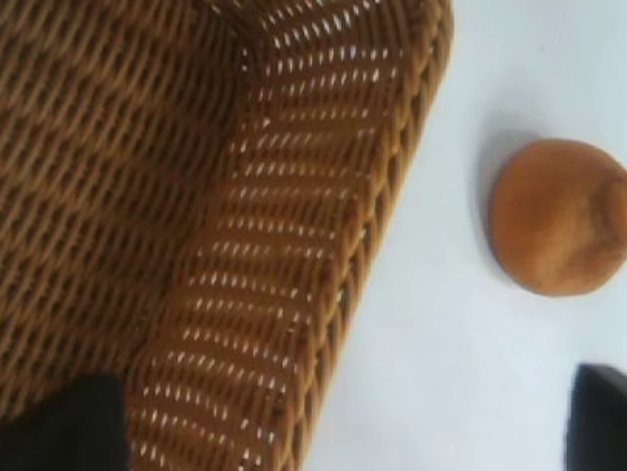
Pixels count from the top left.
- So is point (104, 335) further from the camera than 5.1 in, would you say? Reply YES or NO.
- YES
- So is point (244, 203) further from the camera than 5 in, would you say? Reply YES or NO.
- YES
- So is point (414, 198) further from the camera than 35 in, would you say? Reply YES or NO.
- NO
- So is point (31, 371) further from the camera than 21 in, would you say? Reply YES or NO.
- NO
